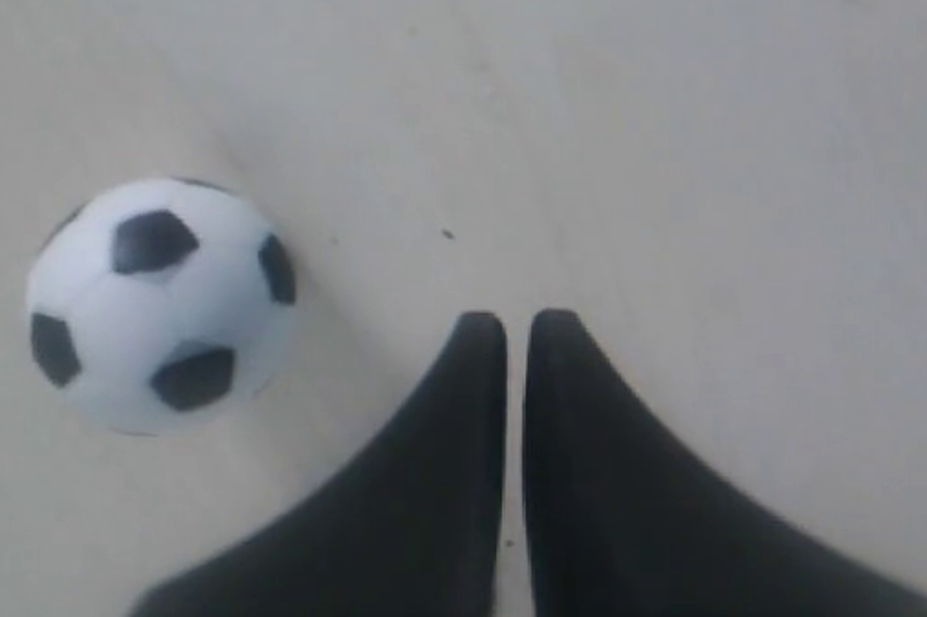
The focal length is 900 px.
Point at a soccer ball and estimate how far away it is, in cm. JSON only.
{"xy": [162, 304], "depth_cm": 11.5}
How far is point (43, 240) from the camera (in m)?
0.15
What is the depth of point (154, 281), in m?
0.12
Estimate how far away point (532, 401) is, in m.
0.10
